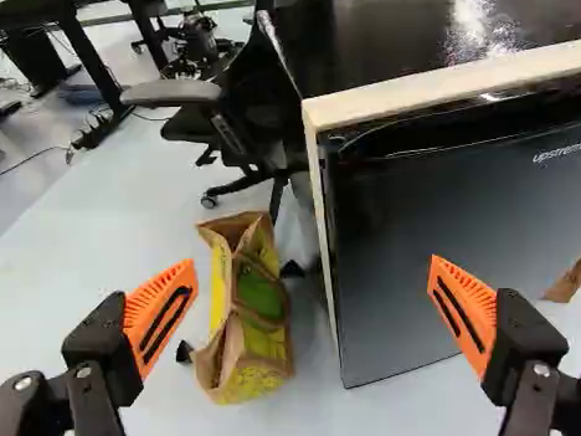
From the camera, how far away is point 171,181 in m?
1.45

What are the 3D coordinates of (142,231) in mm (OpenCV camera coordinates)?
(-610, 55, 1272)

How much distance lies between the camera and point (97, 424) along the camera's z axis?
0.10 meters

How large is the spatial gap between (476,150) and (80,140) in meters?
2.05

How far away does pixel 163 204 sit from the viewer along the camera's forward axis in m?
1.36

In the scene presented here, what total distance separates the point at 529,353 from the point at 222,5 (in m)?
4.64

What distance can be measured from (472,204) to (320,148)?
0.18 metres

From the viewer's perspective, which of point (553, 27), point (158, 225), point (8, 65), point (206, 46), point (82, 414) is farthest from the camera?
point (8, 65)

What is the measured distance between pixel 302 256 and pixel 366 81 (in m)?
0.83

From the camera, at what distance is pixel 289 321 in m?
0.94

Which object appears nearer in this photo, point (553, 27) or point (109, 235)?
point (553, 27)

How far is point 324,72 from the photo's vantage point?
29.3cm

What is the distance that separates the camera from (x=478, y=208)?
301 millimetres

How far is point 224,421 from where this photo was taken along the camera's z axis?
79.0cm

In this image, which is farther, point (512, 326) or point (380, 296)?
point (380, 296)

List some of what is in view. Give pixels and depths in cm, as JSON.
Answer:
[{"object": "black office chair", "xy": [255, 108], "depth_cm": 73.0}, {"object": "yellow-and-brown bag", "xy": [255, 314], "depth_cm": 77.5}]

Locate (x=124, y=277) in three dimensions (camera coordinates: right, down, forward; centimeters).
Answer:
(-60.1, 21.6, 113.3)

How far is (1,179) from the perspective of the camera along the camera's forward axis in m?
1.71
